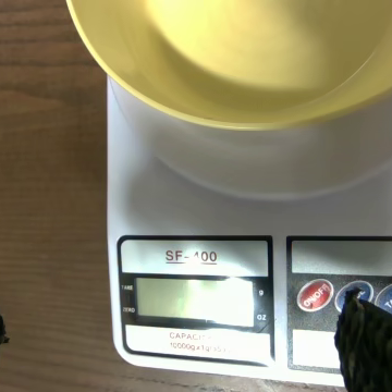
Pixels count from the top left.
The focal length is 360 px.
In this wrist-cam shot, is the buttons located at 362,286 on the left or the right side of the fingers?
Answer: Right, I think.
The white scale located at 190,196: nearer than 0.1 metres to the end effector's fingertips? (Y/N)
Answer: Y
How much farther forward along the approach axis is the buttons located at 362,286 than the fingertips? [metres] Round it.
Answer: 0.04 metres more.
